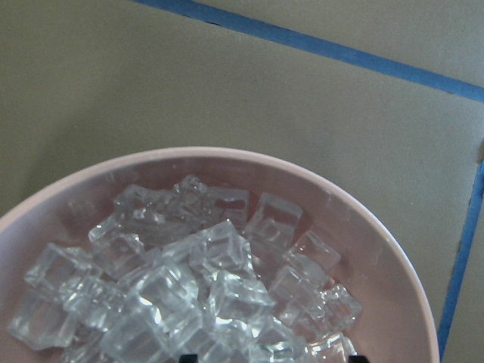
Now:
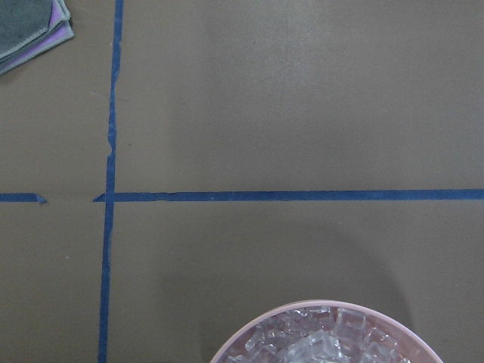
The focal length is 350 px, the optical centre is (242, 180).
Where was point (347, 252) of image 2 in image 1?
[286, 127]
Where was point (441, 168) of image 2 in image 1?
[440, 41]
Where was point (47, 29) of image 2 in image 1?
out of view
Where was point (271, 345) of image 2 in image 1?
[133, 235]
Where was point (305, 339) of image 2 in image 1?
[196, 234]
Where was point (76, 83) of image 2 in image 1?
out of view
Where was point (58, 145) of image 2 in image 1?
out of view
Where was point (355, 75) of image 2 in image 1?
out of view
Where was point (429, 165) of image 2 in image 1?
[427, 33]
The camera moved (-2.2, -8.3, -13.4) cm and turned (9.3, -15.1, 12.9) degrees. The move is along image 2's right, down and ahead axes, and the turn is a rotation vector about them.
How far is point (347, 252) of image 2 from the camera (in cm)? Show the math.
In image 1: (286, 127)
Lens distortion: small
Corrected for the turn = (286, 127) rotated by (-9.3, 15.1, -12.9) degrees = (376, 163)
Shift in y = 163 - 252 = -89 px
Pixels from centre = 163 - 180 = -17 px
Depth = (focal length * move down - pixels from centre * move ahead) / shift = (350 * (-8.3) - (-17) * (-13.4)) / (-89) = (-2905 - 227.8) / (-89) = -3132.8 / (-89) = 35.2 cm
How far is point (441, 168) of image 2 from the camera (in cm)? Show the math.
In image 1: (440, 41)
Lens distortion: small
Corrected for the turn = (440, 41) rotated by (-9.3, 15.1, -12.9) degrees = (528, 27)
Shift in y = 27 - 168 = -141 px
Pixels from centre = 27 - 180 = -153 px
Depth = (focal length * move down - pixels from centre * move ahead) / shift = (350 * (-8.3) - (-153) * (-13.4)) / (-141) = (-2905 - 2050.2) / (-141) = -4955.2 / (-141) = 35.1 cm
